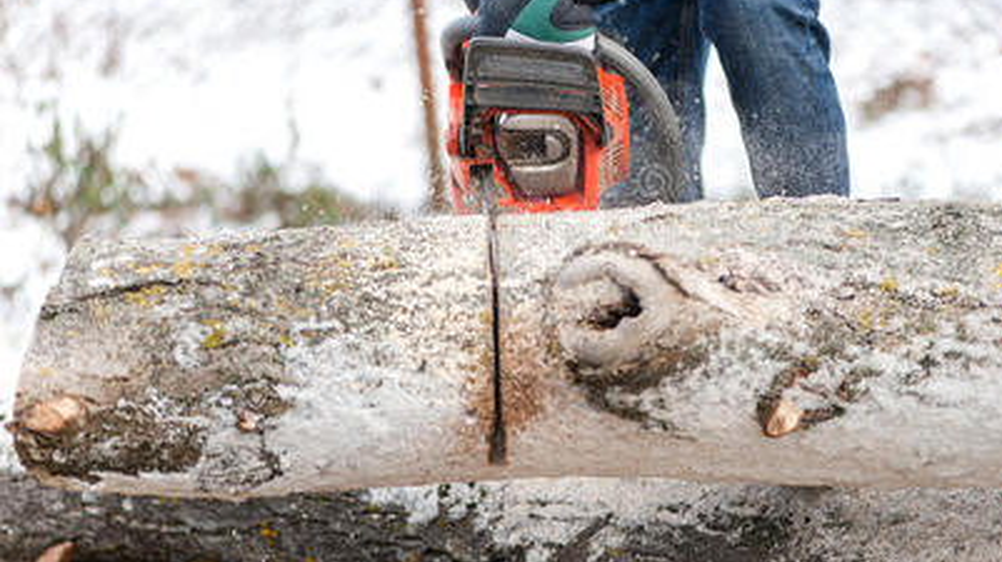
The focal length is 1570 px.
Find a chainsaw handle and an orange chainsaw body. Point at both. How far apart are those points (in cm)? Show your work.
Chainsaw handle: at (643, 93), depth: about 192.9 cm
Orange chainsaw body: at (493, 163), depth: about 188.8 cm
Gap across the image: about 20.2 cm
Depth gap = 192.9 - 188.8 = 4.1 cm
Straight-line distance = sqrt(gap across the image^2 + depth gap^2) = sqrt(20.2^2 + 4.1^2) = 20.6 cm
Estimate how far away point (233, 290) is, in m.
1.407
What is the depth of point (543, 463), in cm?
144.0
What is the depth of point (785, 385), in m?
1.374
